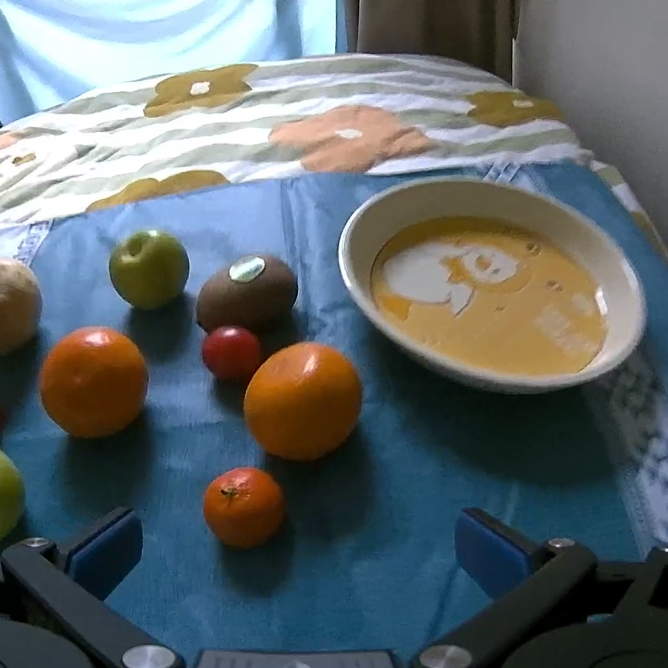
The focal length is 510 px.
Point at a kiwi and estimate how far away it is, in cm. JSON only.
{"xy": [248, 294], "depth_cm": 29.0}
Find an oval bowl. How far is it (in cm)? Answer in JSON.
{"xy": [620, 275], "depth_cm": 28.3}
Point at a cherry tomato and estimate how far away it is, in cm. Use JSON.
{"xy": [231, 353], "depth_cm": 27.8}
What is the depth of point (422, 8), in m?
1.12
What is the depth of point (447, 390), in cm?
27.3
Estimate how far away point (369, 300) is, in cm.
30.0
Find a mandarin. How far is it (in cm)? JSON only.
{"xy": [245, 507], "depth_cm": 21.7}
